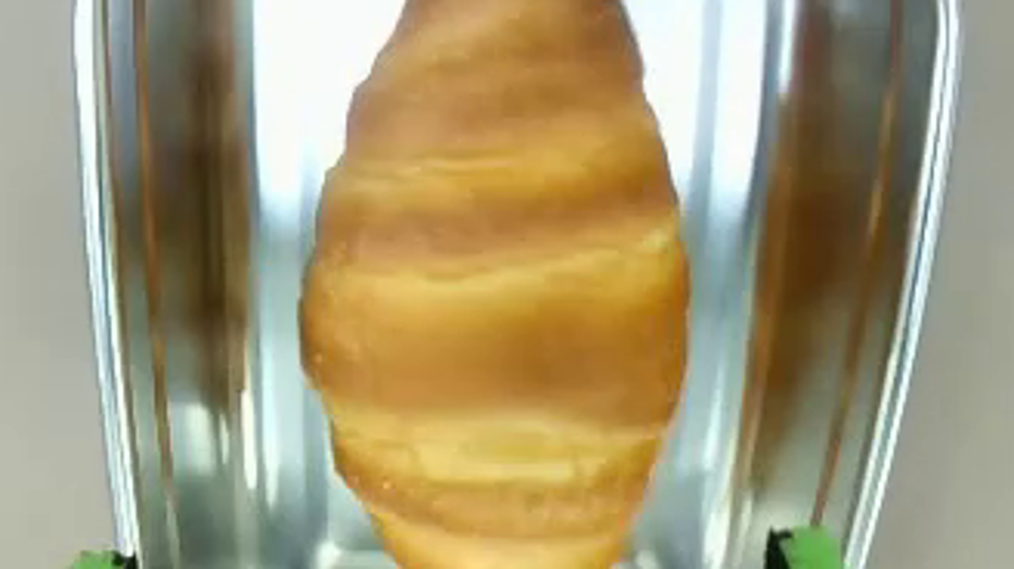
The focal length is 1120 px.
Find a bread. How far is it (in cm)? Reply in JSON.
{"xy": [496, 316], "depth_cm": 17.5}
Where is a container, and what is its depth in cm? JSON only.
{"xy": [122, 276], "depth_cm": 16.9}
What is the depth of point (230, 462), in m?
0.23
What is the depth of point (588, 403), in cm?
17.9
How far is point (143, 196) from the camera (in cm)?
17.6
